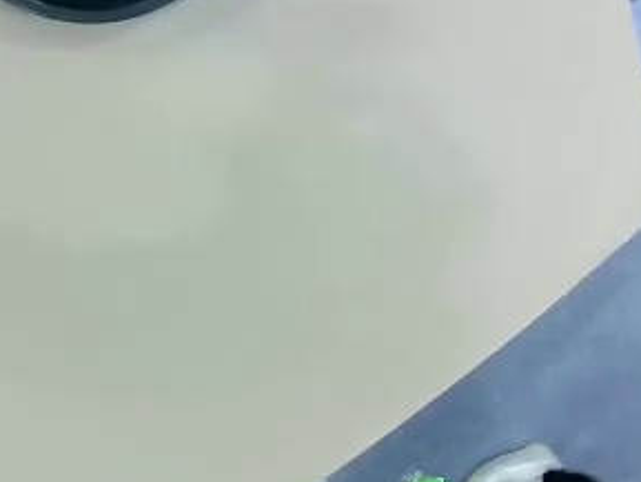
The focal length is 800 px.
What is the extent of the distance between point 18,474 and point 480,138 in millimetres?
266

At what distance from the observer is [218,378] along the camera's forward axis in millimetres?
349

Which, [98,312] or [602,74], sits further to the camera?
[602,74]

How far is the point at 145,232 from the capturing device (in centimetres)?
31.2

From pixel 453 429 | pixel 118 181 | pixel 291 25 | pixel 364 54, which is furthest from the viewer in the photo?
pixel 453 429

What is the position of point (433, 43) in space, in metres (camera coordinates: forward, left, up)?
(0.361, -0.054, 0.090)

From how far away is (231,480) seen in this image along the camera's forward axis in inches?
14.61

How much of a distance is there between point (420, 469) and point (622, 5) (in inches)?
56.72

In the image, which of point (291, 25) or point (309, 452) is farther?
point (309, 452)

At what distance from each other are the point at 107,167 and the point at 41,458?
0.417 feet

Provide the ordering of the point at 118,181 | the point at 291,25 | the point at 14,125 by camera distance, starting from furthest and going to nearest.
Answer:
the point at 291,25 > the point at 118,181 > the point at 14,125

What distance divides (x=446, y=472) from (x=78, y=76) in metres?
1.643

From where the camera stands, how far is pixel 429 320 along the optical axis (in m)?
0.407

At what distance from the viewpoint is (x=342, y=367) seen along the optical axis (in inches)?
15.16

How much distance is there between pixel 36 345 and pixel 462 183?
8.49 inches

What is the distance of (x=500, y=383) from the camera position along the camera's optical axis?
1771mm

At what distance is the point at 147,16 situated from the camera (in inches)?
11.37

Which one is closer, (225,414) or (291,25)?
(291,25)

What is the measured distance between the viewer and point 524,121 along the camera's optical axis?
1.326 feet

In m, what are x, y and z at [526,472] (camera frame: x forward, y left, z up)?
(1.805, -0.501, -0.534)

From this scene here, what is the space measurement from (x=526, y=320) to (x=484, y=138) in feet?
0.385

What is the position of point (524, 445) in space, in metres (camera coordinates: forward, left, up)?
(1.891, -0.513, -0.492)

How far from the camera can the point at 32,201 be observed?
28.4 centimetres
